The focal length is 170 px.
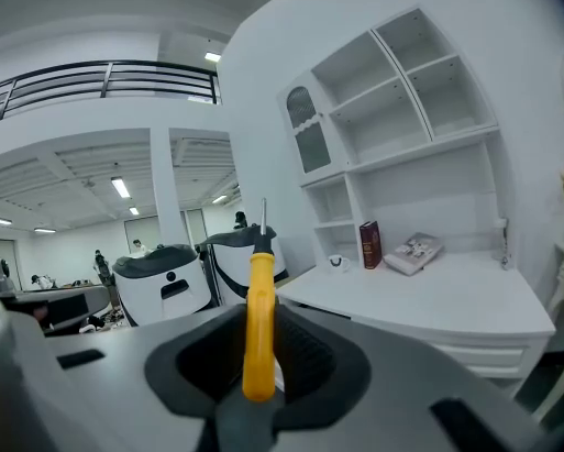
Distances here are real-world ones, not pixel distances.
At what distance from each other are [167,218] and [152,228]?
142.18 inches

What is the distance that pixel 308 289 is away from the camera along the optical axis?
755 mm

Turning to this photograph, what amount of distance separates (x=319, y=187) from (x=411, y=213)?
564 millimetres

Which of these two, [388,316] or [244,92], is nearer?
[388,316]

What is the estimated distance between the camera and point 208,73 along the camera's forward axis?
2058 millimetres

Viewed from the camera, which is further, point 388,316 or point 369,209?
point 369,209

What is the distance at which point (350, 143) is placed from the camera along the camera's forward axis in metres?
0.90

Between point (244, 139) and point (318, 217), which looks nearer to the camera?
point (318, 217)

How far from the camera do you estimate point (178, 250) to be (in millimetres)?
887

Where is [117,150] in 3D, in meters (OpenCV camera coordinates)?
(-2.506, -1.187, 1.691)

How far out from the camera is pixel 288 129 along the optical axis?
0.97m

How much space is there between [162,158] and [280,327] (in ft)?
6.64

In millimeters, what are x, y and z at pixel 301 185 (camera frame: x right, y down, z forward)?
(123, -247, 1001)

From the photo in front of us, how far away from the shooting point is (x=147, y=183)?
3143mm

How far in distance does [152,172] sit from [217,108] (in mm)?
1318

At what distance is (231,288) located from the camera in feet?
3.77

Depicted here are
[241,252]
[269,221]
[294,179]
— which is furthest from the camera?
[269,221]

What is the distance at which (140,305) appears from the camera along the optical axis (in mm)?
647

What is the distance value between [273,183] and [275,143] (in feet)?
1.23

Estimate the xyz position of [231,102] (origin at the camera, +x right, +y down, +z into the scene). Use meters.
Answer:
(-0.639, -1.666, 1.857)

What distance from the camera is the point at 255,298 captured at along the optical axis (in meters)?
0.11

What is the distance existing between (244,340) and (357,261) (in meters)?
1.01

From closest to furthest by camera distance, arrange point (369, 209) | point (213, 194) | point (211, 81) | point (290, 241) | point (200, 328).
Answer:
point (200, 328) → point (369, 209) → point (290, 241) → point (211, 81) → point (213, 194)
